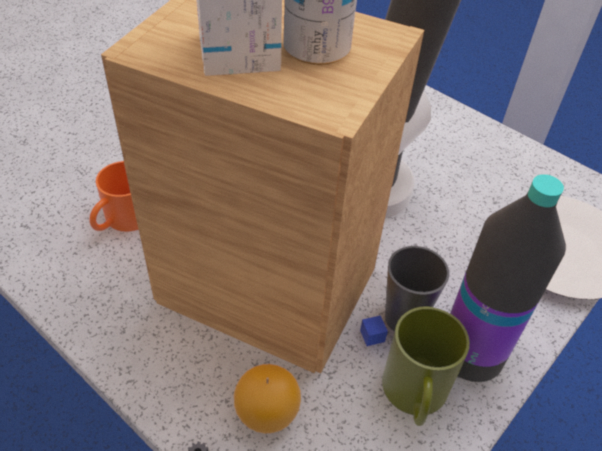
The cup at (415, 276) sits eighty-six centimetres from the camera.
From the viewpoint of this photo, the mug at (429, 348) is eighty-two centimetres away.
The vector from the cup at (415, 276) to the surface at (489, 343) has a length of fourteen centimetres.
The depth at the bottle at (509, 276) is sixty-seven centimetres.
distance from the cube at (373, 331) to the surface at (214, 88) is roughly forty-one centimetres
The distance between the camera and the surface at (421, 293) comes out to seventy-eight centimetres.
